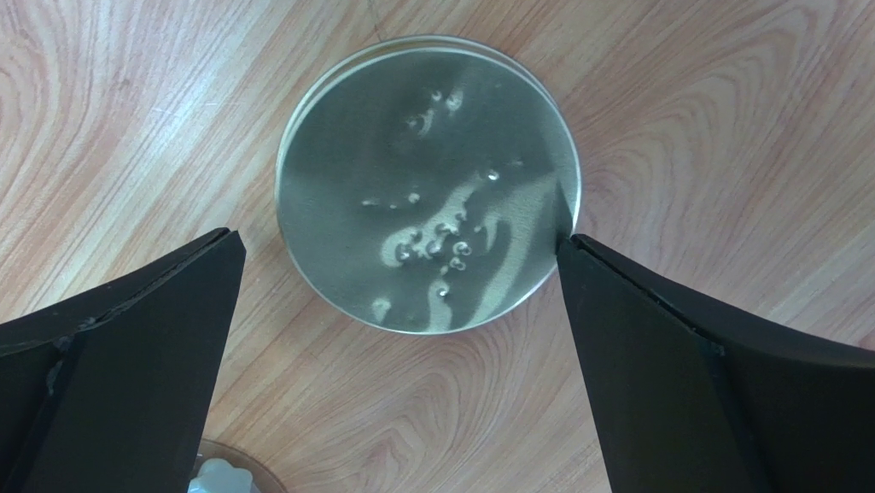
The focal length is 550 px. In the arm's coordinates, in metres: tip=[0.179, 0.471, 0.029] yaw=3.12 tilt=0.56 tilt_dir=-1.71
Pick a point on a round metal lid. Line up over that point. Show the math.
Round metal lid: at (428, 188)
Spot straight below the gripper: (397, 245)
Gap right in the picture ≈ 0.009 m
Gap up in the picture ≈ 0.016 m
Picture right, in the arm's axes = (cos(yaw), sin(yaw)) = (cos(3.12), sin(3.12)) = (-1.000, 0.022)
Picture up, in the arm's axes = (-sin(yaw), cos(yaw)) = (-0.022, -1.000)
Move = gap right * picture right + gap up * picture up = 0.009 * (-1.000, 0.022) + 0.016 * (-0.022, -1.000) = (-0.009, -0.016) m
New position = tip + move = (0.179, 0.471) + (-0.009, -0.016) = (0.170, 0.455) m
Distance to move = sqrt((-0.009)^2 + (-0.016)^2) = 0.018 m
Lined up to begin with (within 0.02 m)? 0.018 < 0.02, so yes
